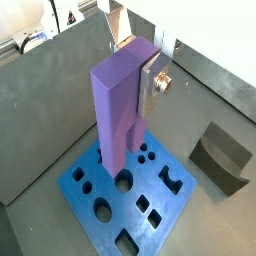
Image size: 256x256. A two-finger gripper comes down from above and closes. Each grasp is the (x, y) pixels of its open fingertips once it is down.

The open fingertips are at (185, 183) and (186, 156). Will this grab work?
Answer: No

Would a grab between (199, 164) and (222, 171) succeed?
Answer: No

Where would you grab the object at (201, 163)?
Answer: [[230, 169], [233, 198]]

